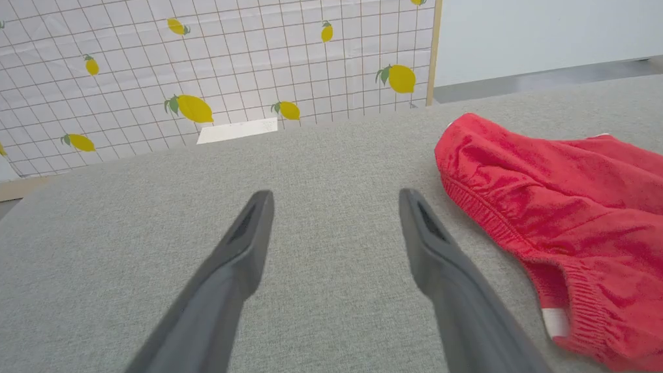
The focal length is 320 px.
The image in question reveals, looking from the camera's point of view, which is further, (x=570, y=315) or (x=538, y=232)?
(x=538, y=232)

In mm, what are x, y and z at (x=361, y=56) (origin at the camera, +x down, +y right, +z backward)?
(-357, 81, -862)

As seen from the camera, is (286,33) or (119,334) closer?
(119,334)

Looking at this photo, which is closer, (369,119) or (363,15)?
(369,119)

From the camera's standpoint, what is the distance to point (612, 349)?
0.570 ft

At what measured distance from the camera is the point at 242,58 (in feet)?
2.667

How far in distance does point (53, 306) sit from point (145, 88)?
2.390 ft

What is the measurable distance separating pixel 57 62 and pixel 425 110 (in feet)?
2.880

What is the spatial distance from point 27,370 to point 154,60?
0.766 metres

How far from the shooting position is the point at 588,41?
114.3 cm

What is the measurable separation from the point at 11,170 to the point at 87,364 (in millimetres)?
1062

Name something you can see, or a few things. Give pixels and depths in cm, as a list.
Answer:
- lemon-print grid panel (169, 51): 77.0 cm
- garment (613, 227): 21.0 cm

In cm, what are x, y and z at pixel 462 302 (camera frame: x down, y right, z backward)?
(2.9, 3.2, -8.0)

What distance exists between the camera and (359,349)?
7.77 inches

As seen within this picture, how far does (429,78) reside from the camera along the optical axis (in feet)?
3.068

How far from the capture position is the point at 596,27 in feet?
3.652

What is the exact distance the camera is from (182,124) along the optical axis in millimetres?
896

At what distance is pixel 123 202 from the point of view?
12.97 inches
